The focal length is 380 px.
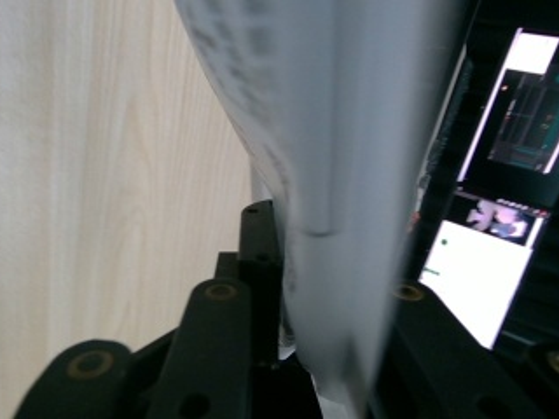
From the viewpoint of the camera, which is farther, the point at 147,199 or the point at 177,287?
the point at 177,287

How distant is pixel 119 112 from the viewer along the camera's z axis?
226mm

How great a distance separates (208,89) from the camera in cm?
29.9

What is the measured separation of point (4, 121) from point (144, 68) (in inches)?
3.56

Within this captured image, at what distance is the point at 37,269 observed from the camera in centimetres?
20.9

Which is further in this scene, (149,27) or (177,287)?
(177,287)

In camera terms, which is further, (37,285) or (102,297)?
(102,297)

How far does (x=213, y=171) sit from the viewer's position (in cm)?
34.5

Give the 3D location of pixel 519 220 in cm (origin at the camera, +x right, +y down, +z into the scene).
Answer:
(76.4, 3.6, 124.6)

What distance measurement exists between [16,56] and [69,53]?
0.027 m

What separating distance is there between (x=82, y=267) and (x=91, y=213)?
0.122 feet

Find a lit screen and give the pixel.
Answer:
(502, 175)

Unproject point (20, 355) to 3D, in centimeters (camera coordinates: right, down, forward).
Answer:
(-15.5, 8.7, 21.7)

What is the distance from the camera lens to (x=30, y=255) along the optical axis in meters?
0.202

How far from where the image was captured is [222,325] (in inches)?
2.52

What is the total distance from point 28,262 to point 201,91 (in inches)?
6.68

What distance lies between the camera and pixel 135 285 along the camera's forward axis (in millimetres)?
294

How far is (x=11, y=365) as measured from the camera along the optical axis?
0.700 feet

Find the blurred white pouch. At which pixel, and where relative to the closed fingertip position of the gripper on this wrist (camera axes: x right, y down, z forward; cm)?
(327, 131), offset (0.4, -1.7, -6.0)
